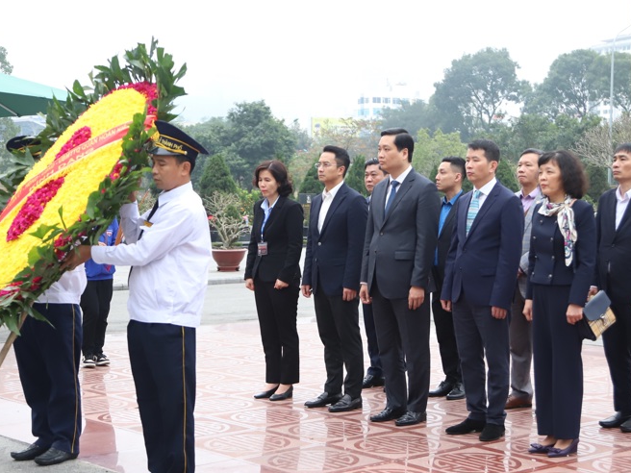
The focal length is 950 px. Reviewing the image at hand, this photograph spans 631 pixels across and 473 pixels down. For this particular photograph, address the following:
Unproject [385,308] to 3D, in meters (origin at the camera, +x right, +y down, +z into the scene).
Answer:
(0.49, 0.50, 6.65)

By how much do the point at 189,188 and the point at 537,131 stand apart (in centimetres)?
5571

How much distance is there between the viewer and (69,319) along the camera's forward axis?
560 cm

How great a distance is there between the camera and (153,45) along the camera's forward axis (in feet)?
16.2

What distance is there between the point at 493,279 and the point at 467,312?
1.00 feet

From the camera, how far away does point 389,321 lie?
668cm

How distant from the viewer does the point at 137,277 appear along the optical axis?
15.9ft

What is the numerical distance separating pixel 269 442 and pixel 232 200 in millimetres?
21683

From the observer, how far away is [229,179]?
3030 centimetres

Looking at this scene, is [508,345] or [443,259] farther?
[443,259]

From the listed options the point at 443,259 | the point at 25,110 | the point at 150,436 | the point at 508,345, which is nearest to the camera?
the point at 150,436

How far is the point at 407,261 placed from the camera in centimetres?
648

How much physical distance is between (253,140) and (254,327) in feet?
117

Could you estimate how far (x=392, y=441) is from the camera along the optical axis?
19.6 feet

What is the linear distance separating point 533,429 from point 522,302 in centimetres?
108

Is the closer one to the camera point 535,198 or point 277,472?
point 277,472

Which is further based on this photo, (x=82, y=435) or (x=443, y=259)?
(x=443, y=259)

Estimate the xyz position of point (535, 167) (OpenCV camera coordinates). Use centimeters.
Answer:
(160, -50, 685)

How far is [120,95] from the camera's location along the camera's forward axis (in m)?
5.02

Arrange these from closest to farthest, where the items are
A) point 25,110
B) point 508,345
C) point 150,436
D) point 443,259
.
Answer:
point 150,436 < point 508,345 < point 443,259 < point 25,110

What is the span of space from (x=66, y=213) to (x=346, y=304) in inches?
117

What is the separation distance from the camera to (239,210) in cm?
2870

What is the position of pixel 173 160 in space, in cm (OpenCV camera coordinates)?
(-72, -39, 487)
